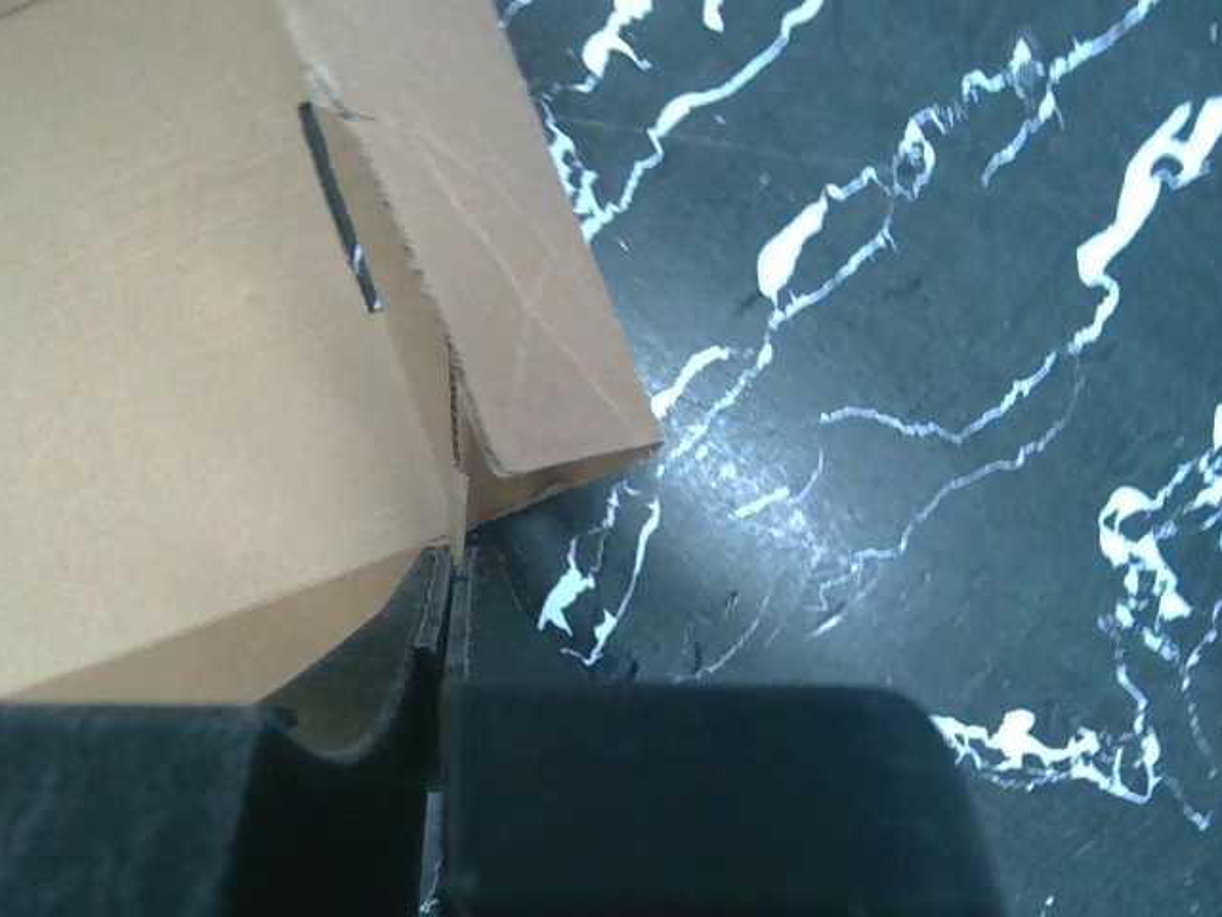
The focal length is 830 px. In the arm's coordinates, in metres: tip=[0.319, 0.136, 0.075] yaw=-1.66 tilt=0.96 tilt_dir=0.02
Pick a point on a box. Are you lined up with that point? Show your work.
Box: pixel (83, 459)
Going straight down, the gripper lands at: (498, 556)
Offset right in the picture ~ -0.114 m
Offset up in the picture ~ 0.026 m
Picture right, in the arm's axes = (cos(yaw), sin(yaw)) = (cos(-1.66), sin(-1.66)) = (-0.089, -0.996)
Picture up, in the arm's axes = (-sin(yaw), cos(yaw)) = (0.996, -0.089)
Move = offset right * picture right + offset up * picture up = -0.114 * (-0.089, -0.996) + 0.026 * (0.996, -0.089) = (0.036, 0.111) m
New position = tip + move = (0.319, 0.136) + (0.036, 0.111) = (0.355, 0.247) m
Distance to move = sqrt(0.036**2 + 0.111**2) = 0.117 m
Lined up (within 0.02 m)? 0.117 >= 0.02, so no
